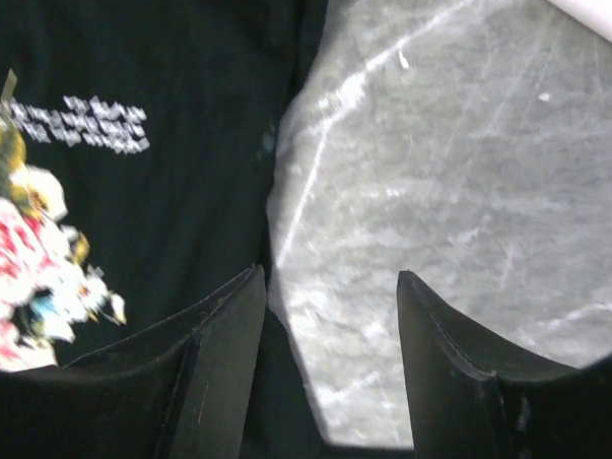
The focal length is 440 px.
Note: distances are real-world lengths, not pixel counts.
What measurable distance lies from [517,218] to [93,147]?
0.807 ft

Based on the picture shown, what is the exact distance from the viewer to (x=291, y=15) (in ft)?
0.743

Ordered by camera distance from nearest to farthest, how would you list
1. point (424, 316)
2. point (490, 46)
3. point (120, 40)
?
point (424, 316) < point (490, 46) < point (120, 40)

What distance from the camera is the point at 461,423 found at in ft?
0.203

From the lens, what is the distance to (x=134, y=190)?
267mm

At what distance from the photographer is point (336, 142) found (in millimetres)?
245

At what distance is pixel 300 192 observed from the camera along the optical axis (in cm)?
25.5

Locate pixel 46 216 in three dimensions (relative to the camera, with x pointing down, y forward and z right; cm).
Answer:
(-0.8, 28.2, -15.8)

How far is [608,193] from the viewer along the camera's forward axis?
0.731 ft

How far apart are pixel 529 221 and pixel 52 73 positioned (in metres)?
0.283

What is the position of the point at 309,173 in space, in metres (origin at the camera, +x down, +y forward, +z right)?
(-0.032, 0.252, 0.002)

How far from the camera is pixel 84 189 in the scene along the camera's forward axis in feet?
0.896

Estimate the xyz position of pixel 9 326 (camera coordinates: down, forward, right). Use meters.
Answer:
(0.063, 0.305, -0.193)

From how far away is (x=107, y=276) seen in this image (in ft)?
0.927

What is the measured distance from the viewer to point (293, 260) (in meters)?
0.264

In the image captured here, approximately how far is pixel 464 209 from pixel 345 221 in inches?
2.65

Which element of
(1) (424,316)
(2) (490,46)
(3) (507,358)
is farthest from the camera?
(2) (490,46)

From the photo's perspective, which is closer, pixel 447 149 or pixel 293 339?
pixel 447 149

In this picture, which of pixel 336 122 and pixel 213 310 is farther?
pixel 336 122

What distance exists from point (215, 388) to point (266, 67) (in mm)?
185

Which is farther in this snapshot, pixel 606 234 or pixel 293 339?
pixel 293 339

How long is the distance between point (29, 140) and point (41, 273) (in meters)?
0.082

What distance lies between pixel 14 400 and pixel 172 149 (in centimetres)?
22.8
